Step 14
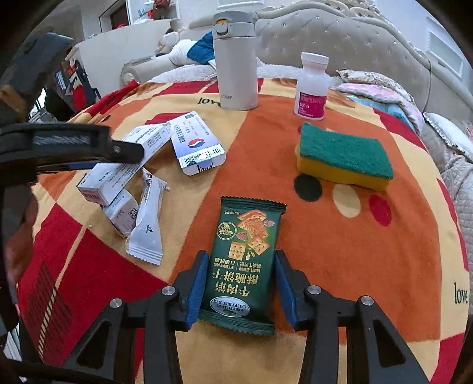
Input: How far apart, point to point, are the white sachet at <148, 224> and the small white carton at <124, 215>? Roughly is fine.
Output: 1 in.
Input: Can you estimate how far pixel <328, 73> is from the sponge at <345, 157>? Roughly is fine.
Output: 53 in.
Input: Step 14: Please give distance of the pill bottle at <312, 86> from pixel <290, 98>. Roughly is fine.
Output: 4 in.
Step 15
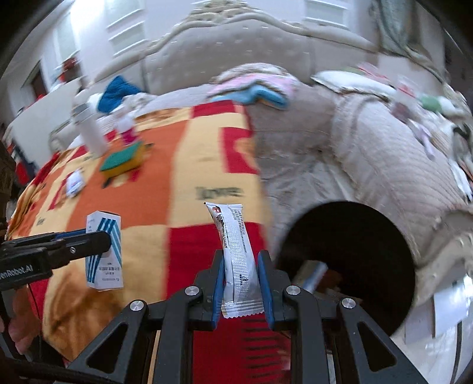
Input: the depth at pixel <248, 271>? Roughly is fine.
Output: 4 in.
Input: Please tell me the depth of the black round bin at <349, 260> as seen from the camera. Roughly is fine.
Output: 11 in.
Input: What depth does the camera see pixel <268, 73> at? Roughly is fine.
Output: 33 in.
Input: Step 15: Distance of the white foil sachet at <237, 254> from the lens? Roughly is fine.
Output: 4 in.
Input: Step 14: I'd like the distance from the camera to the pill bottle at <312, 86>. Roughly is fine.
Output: 8 in.
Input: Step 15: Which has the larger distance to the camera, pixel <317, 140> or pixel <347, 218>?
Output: Pixel <317, 140>.
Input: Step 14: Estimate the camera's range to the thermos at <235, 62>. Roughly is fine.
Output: 8 in.
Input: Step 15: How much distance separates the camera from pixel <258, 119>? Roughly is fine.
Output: 36 in.
